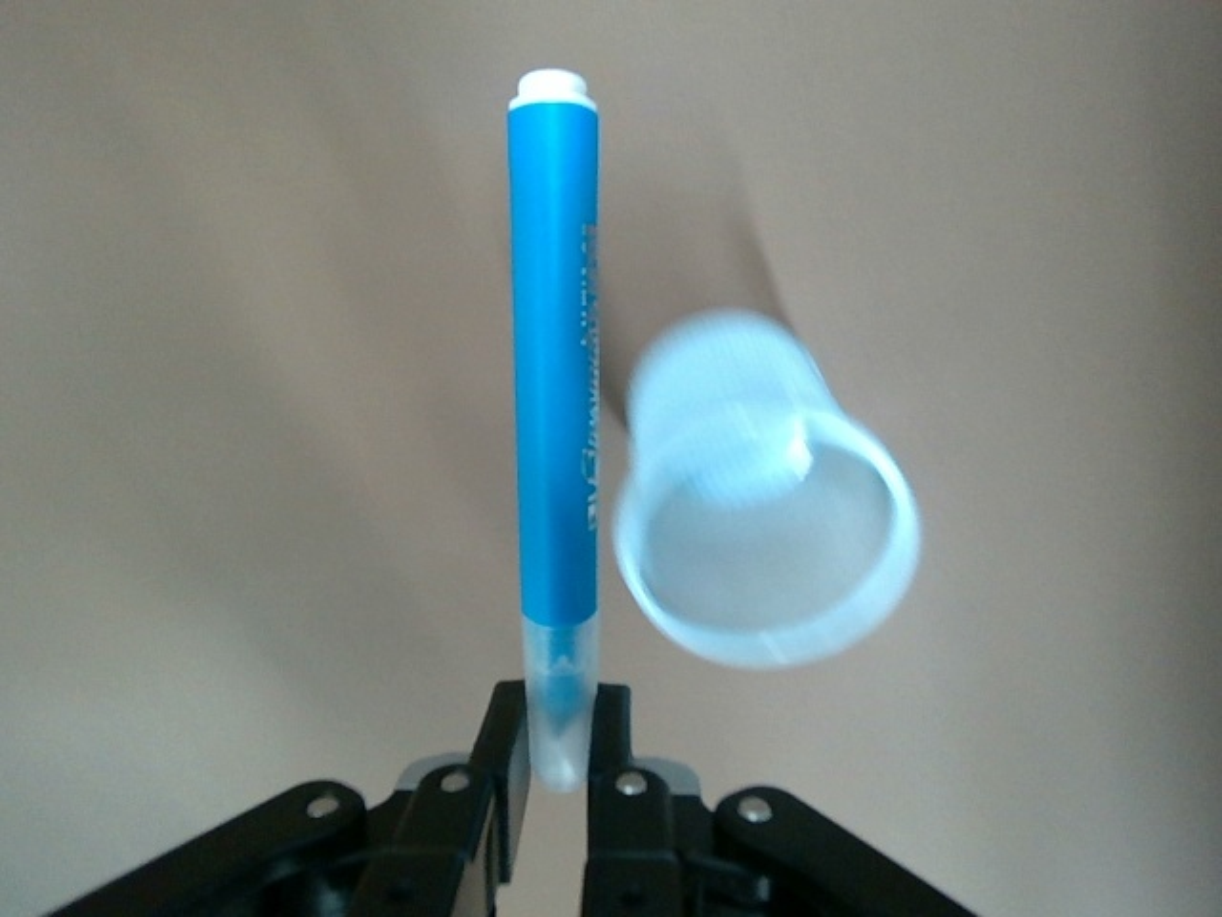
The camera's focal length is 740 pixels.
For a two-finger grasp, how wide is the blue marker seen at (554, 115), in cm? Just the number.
1.4

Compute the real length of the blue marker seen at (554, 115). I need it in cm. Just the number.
13.1

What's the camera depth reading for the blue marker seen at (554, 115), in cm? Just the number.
11.0

